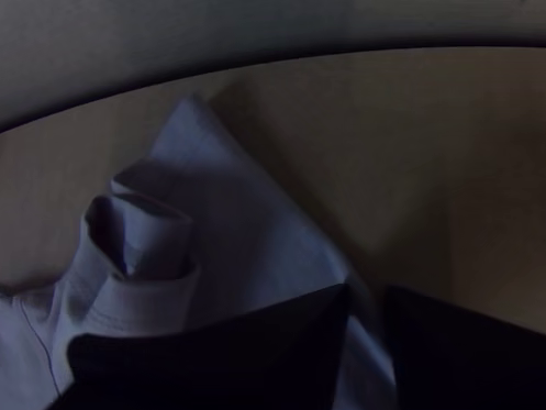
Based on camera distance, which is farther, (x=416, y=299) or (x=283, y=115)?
(x=283, y=115)

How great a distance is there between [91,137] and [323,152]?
109mm

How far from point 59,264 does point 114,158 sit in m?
0.054

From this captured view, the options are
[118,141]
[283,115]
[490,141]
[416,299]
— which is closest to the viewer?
[416,299]

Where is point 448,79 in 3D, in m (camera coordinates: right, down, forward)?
(0.058, -0.043, 0.113)

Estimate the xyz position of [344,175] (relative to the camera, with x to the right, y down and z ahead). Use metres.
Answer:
(0.022, -0.009, 0.118)

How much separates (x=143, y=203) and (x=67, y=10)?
10.4cm

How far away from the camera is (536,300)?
0.090 metres

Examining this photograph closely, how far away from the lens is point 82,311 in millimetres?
102

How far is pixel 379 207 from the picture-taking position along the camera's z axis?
112 millimetres

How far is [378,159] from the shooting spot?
11.5cm

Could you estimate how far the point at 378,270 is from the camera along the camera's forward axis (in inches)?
4.26

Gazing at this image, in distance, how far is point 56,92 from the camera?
0.641 feet

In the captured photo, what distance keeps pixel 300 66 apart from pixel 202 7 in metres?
0.050

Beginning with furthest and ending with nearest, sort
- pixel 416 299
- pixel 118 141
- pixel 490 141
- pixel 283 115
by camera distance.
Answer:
pixel 118 141 > pixel 283 115 > pixel 490 141 > pixel 416 299

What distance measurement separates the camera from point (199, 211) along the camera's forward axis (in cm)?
12.0

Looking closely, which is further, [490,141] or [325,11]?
[325,11]

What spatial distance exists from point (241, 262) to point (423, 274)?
5.5 cm

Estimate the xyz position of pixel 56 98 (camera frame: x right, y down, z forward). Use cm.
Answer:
(-13.9, -6.2, 20.1)

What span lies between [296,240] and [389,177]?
0.115 ft

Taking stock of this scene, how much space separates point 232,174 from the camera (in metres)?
0.117

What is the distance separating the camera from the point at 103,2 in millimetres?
133

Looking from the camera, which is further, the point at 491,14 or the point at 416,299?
the point at 491,14
